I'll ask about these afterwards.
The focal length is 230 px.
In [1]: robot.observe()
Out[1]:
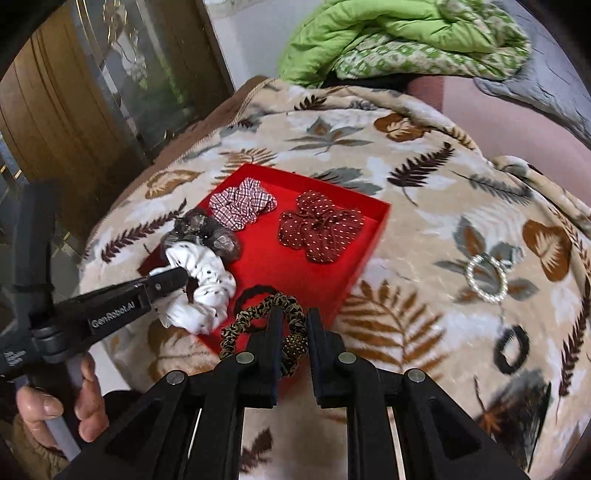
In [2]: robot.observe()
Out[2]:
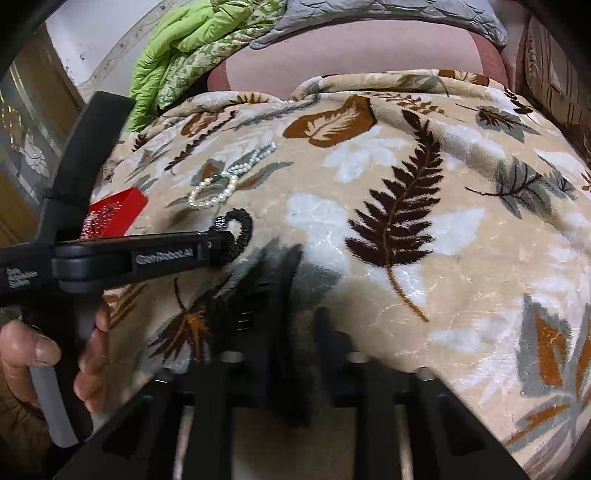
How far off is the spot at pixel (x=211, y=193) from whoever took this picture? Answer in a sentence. The distance from the camera to the spot at pixel (x=211, y=193) comes out to 0.25m.
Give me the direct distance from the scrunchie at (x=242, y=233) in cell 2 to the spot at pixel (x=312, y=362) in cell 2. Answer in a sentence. The distance of the scrunchie at (x=242, y=233) in cell 2 from the spot at pixel (x=312, y=362) in cell 2 is about 0.12m.
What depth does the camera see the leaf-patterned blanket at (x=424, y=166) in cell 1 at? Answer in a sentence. The z-distance from the camera to the leaf-patterned blanket at (x=424, y=166) in cell 1 is 0.32m.
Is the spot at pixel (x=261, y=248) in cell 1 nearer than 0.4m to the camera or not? yep
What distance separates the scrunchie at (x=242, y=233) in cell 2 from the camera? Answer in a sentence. The camera is separated from the scrunchie at (x=242, y=233) in cell 2 by 0.19m.
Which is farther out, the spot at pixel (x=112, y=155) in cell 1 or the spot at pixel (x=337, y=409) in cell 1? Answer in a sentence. When the spot at pixel (x=112, y=155) in cell 1 and the spot at pixel (x=337, y=409) in cell 1 are compared by camera distance, the farther is the spot at pixel (x=112, y=155) in cell 1.
